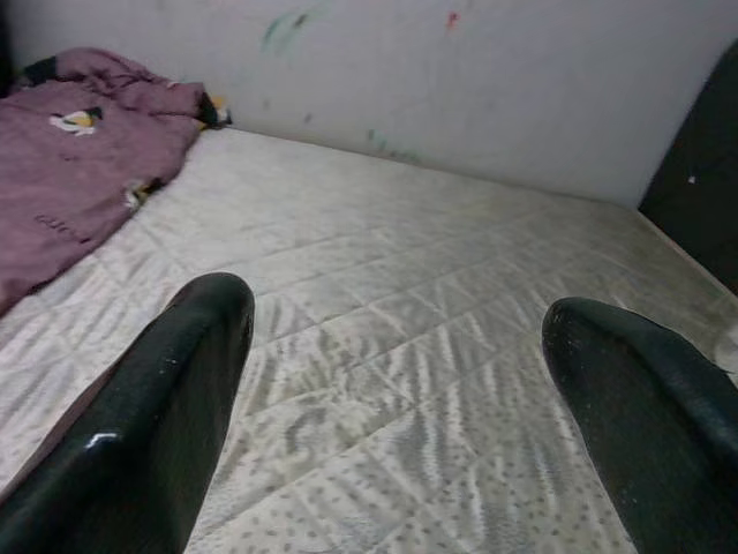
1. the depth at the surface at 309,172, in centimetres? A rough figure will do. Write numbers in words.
One hundred ten centimetres.
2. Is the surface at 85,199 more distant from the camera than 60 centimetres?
Yep.
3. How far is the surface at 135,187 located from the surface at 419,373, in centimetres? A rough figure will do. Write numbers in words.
Sixty centimetres.
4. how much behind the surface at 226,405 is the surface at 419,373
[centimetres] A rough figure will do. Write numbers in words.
Fifty-three centimetres.
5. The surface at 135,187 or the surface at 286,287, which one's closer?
The surface at 286,287.
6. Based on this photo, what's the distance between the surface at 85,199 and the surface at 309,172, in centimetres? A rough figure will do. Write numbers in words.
Forty-eight centimetres.
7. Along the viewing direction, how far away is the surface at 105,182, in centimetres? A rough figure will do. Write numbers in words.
Eighty-two centimetres.
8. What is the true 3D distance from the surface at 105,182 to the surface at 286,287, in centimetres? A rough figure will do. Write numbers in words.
Forty centimetres.
